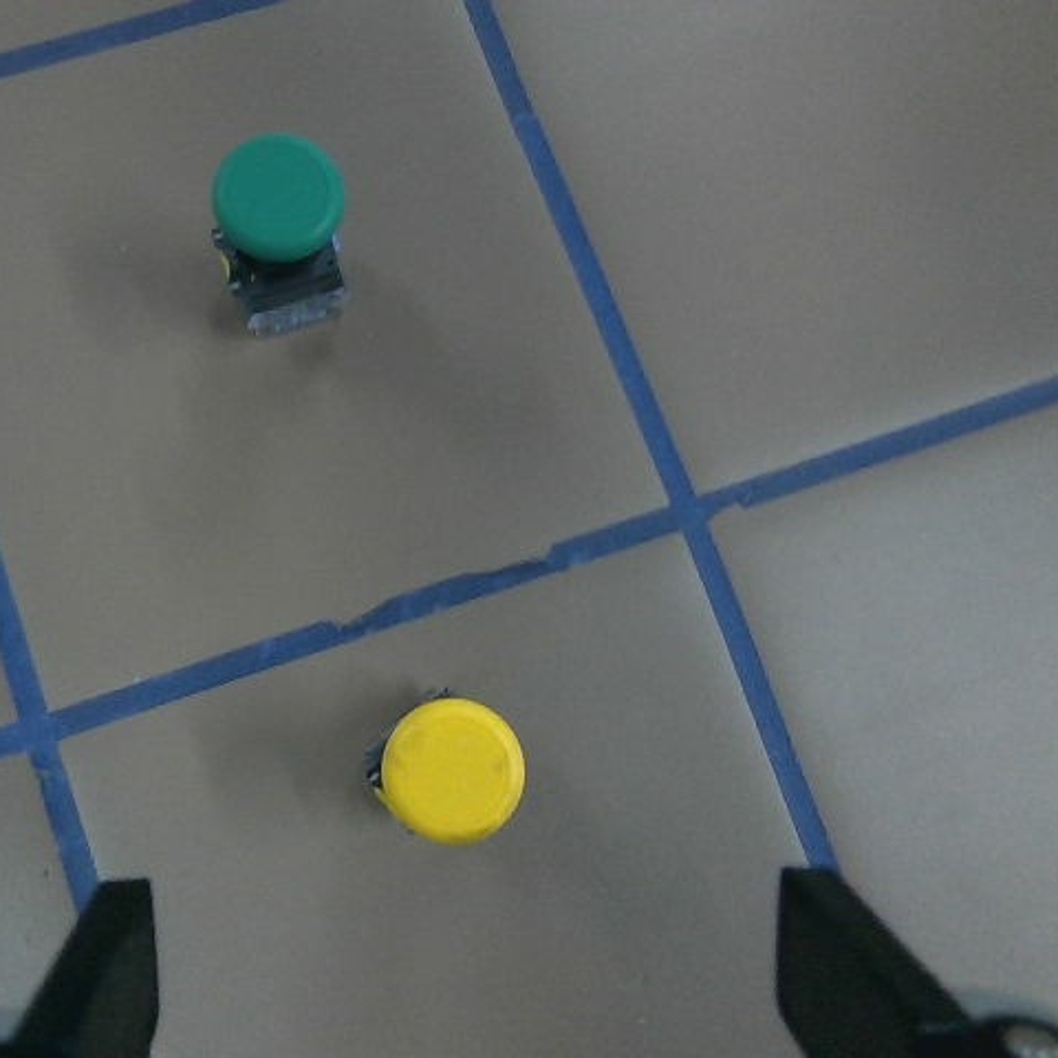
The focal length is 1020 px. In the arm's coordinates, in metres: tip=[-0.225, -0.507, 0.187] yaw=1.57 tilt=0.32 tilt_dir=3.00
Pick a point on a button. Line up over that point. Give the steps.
Button: at (452, 768)
Spot straight below the gripper: (397, 828)
Gap right in the image ~ 0.011 m
Gap up in the image ~ 0.021 m
Image right, in the arm's axes = (cos(yaw), sin(yaw)) = (cos(1.57), sin(1.57)) = (0.001, 1.000)
Image up, in the arm's axes = (-sin(yaw), cos(yaw)) = (-1.000, 0.001)
Move = gap right * image right + gap up * image up = 0.011 * (0.001, 1.000) + 0.021 * (-1.000, 0.001) = (-0.021, 0.011) m
Target = tip + move = (-0.225, -0.507) + (-0.021, 0.011) = (-0.246, -0.496) m
Distance to move = sqrt((-0.021)**2 + 0.011**2) = 0.024 m
Lined up to begin with (within 0.02 m)? 0.024 >= 0.02, so no
